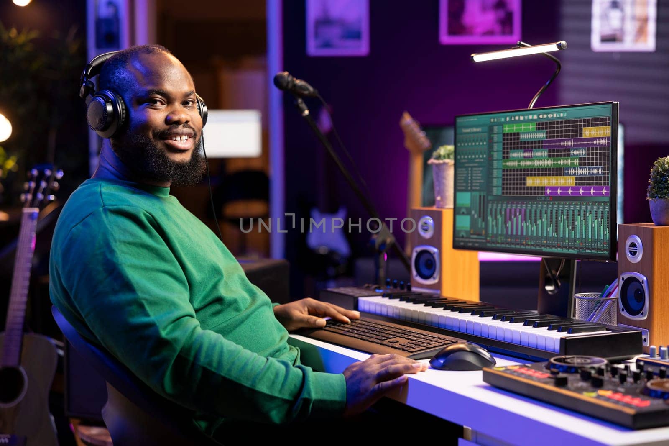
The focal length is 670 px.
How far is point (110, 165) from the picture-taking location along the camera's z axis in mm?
1408

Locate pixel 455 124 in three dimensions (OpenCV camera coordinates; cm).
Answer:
(34, -28, 191)

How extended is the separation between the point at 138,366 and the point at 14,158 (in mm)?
4186

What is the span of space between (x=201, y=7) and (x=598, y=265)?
7.15m

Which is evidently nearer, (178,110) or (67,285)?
(67,285)

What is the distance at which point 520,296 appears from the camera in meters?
3.13

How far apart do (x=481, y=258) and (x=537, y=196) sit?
1720 mm

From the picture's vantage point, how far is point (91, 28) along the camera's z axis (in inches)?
199

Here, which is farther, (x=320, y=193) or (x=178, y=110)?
(x=320, y=193)

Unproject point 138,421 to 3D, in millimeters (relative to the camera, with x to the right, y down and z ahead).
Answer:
(-354, 357, 1216)

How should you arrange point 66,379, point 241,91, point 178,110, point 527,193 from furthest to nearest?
point 241,91
point 66,379
point 527,193
point 178,110

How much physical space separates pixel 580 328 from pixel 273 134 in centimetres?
397

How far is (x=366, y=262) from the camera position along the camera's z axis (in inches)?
156

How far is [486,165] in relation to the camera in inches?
71.2

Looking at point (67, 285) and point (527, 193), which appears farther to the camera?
point (527, 193)

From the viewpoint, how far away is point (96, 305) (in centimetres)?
113

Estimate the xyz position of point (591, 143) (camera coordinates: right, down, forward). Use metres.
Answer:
(0.59, -0.18, 1.54)

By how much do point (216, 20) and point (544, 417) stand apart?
28.2 feet

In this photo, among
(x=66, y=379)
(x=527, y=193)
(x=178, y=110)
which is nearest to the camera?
(x=178, y=110)

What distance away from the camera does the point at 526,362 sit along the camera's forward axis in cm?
133

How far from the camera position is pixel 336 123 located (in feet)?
16.3

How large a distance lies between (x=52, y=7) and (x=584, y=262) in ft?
14.6

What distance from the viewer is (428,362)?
132 cm
